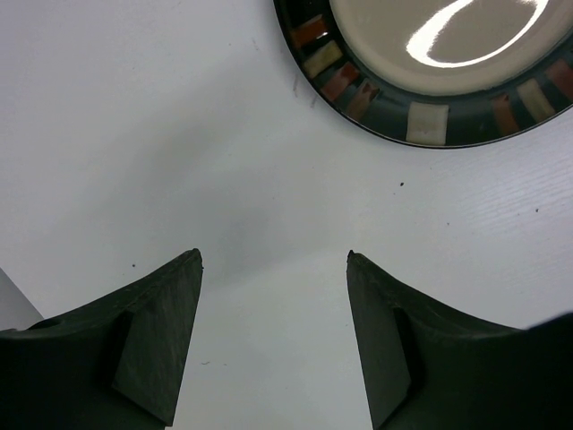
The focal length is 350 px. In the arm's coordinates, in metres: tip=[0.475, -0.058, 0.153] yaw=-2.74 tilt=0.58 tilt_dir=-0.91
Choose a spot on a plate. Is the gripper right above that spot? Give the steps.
Plate: at (439, 73)
Where the gripper would land: (308, 186)
Error right in the image ≈ 0.085 m
Error up in the image ≈ 0.081 m
Image right, in the arm's axes = (cos(yaw), sin(yaw)) = (cos(-2.74), sin(-2.74)) = (-0.920, -0.391)
Image up, in the arm's axes = (-sin(yaw), cos(yaw)) = (0.391, -0.920)
Move = error right × image right + error up × image up = 0.085 × (-0.920, -0.391) + 0.081 × (0.391, -0.920) = (-0.047, -0.108) m
Goal = tip + move = (0.475, -0.058) + (-0.047, -0.108) = (0.428, -0.166) m
Length of the move = √((-0.047)² + (-0.108)²) = 0.118 m
Lined up (within 0.02 m)? 0.118 ≥ 0.02, so no
